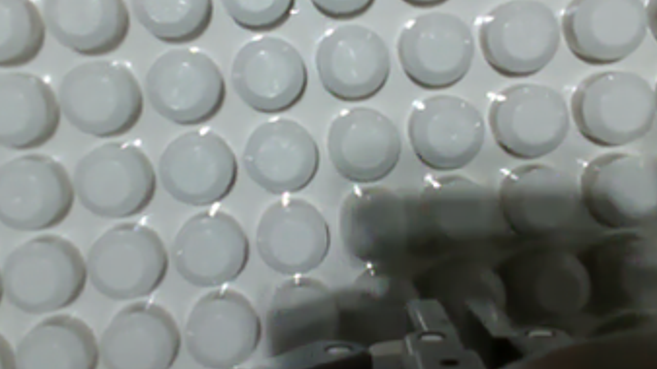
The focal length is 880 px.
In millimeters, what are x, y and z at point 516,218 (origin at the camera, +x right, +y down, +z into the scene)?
(71, 13, 336)

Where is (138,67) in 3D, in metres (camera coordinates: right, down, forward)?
(-0.072, -0.044, 0.329)

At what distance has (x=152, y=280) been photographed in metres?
0.33

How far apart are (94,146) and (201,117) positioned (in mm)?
42

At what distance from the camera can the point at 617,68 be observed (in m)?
0.33

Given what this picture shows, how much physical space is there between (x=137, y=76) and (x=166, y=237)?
6.3cm

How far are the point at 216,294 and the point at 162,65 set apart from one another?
9.1 centimetres

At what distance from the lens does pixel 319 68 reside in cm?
32.9

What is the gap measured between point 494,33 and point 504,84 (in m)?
0.02

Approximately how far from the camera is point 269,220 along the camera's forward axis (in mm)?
334

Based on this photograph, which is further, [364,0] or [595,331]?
[595,331]

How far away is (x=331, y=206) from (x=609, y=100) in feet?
0.36

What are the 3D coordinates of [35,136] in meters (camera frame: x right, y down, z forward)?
(-0.108, -0.018, 0.321)

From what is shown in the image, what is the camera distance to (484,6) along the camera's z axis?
331 mm

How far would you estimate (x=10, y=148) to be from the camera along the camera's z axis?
328 millimetres

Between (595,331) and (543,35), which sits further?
(595,331)

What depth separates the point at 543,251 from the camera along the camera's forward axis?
13.32 inches

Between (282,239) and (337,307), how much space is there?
0.03 m

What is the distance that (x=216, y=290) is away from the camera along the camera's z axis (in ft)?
1.12

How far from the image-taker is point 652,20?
0.33m

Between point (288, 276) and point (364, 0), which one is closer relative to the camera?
point (364, 0)
